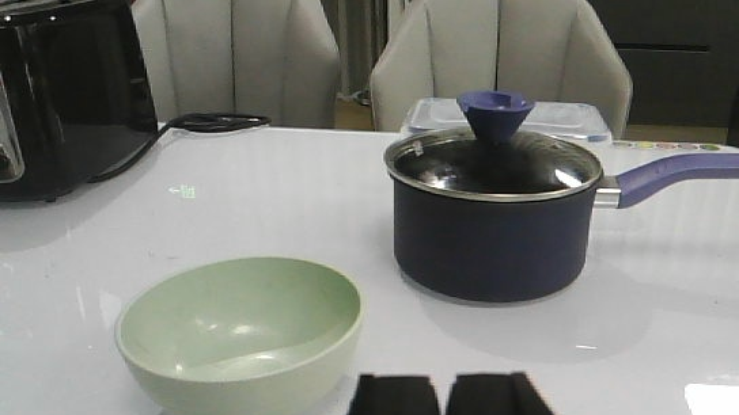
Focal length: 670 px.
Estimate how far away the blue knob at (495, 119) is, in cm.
54.4
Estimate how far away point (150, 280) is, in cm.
53.0
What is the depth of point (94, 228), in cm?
61.1
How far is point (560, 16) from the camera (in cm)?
129.6
